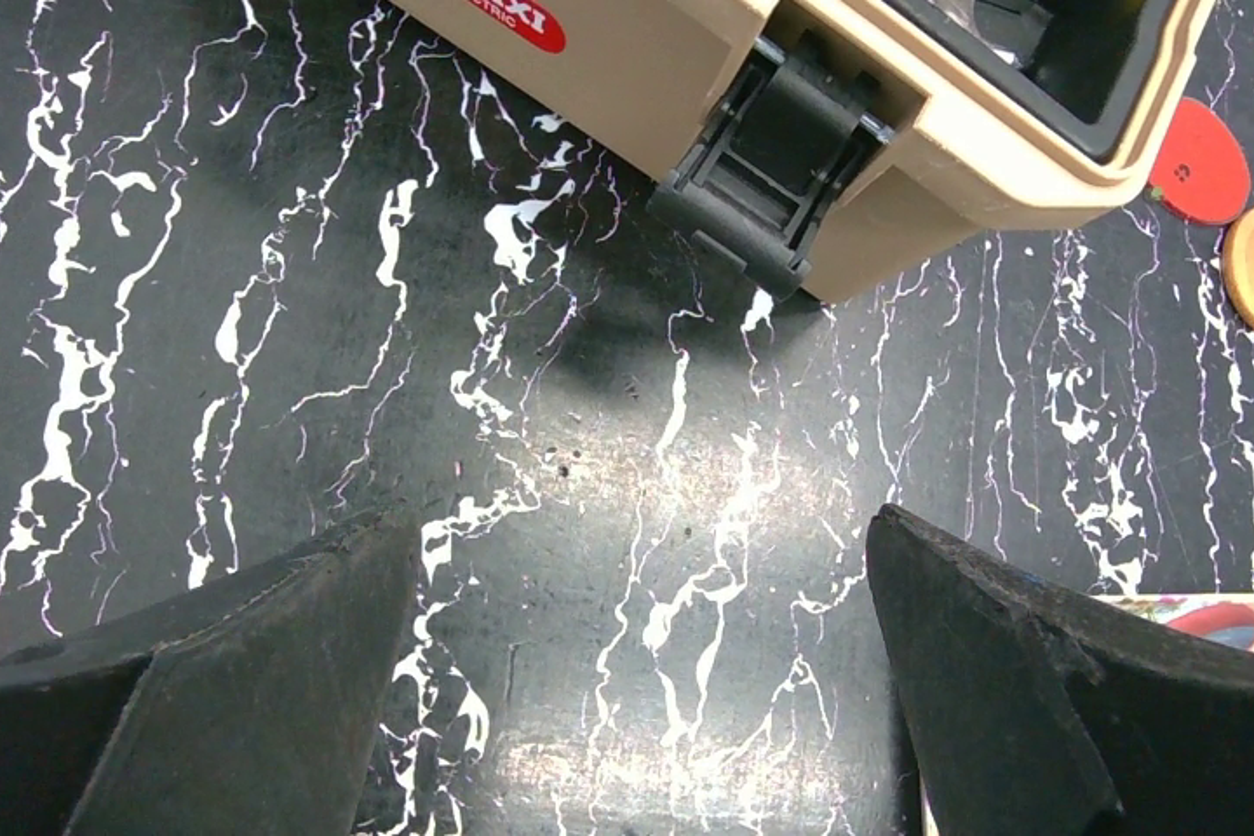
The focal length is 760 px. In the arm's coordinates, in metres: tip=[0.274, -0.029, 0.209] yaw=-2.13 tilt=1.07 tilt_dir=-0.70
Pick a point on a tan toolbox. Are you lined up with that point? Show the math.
Tan toolbox: pixel (843, 138)
Going straight down, the gripper lands at: (541, 541)
Gap right in the picture ≈ 0.072 m
Gap up in the picture ≈ 0.117 m
Picture right, in the arm's axes = (cos(yaw), sin(yaw)) = (cos(-2.13), sin(-2.13)) = (-0.531, -0.848)
Picture up, in the arm's axes = (-sin(yaw), cos(yaw)) = (0.848, -0.531)
Move = gap right · picture right + gap up · picture up = 0.072 · (-0.531, -0.848) + 0.117 · (0.848, -0.531) = (0.061, -0.123) m
New position = tip + move = (0.274, -0.029) + (0.061, -0.123) = (0.335, -0.152) m
Length of the move = √(0.061² + (-0.123)²) = 0.137 m
Lined up (within 0.02 m)? 0.137 ≥ 0.02, so no
